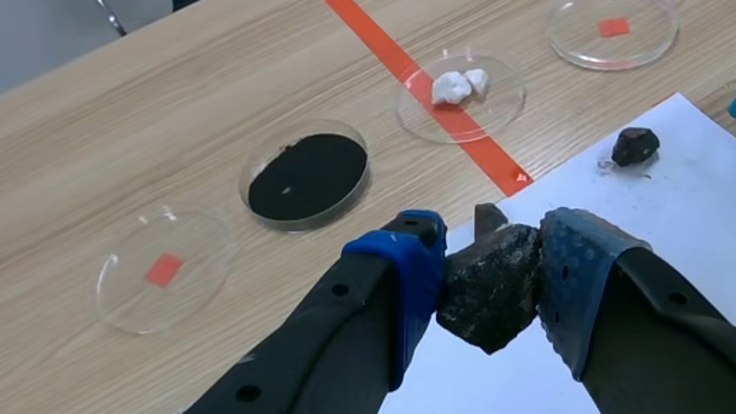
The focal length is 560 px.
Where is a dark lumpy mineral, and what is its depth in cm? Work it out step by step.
Location: (490, 291)
Endpoints: (461, 339), (526, 226)
Apparent span = √((526 − 461)² + (339 − 226)²) = 130 px
True span ≈ 3.3 cm
Depth = focal length × true span ÷ apparent span = 560 × 3.3 ÷ 130 = 14.2 cm
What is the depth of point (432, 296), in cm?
13.6
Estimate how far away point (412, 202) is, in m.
0.356
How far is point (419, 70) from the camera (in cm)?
42.9
